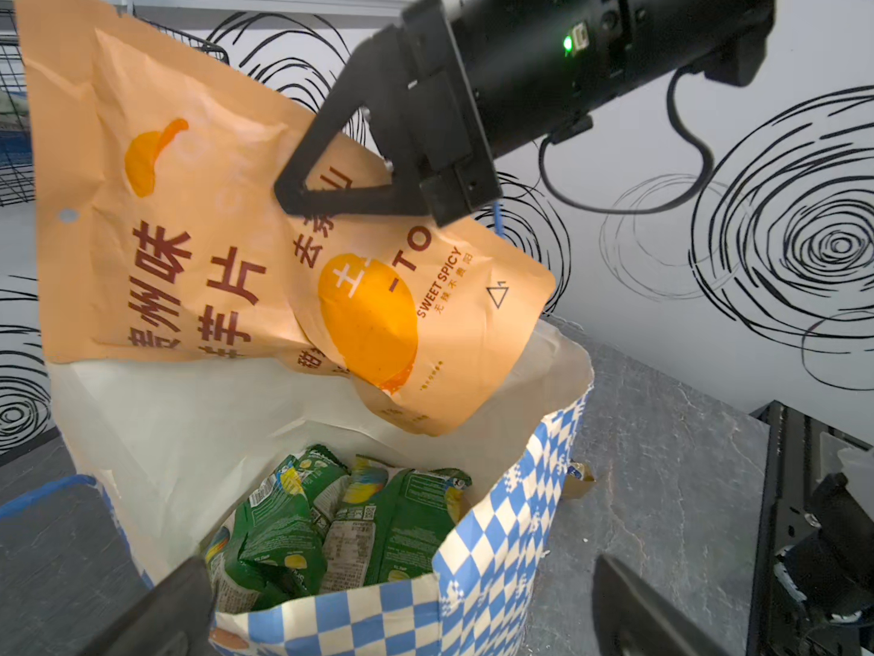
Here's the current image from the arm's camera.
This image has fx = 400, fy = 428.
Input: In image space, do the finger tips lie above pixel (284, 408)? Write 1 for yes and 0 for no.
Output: 0
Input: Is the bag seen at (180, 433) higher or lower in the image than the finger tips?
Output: higher
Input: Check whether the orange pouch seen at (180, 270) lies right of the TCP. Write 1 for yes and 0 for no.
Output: 0
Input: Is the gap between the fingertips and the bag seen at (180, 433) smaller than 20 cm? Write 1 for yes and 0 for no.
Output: 0
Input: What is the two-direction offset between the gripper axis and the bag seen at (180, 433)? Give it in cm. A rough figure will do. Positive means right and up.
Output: -18, -12
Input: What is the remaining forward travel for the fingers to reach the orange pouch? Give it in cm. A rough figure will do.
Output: 15
